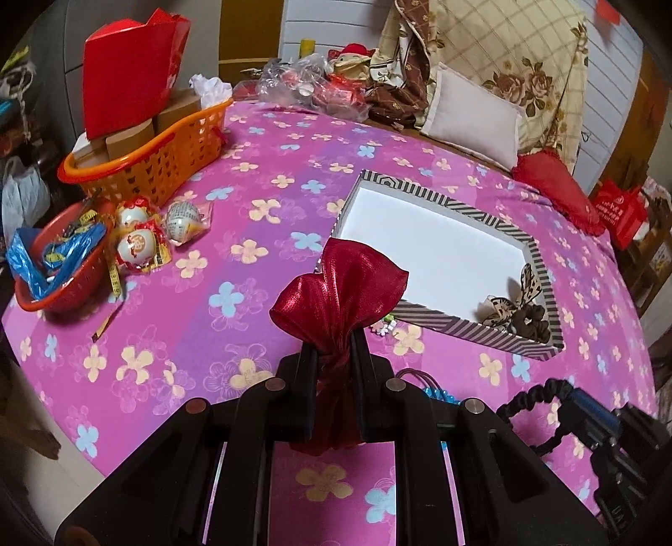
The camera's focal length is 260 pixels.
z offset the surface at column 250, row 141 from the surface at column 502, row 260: 13.5 cm
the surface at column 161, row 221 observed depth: 27.8 cm
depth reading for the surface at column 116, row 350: 19.4 cm
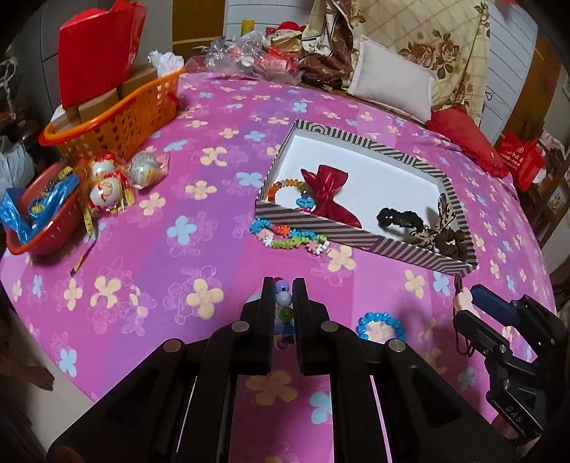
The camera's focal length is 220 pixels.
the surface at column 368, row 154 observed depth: 38.4 cm
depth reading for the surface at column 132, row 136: 30.7 cm
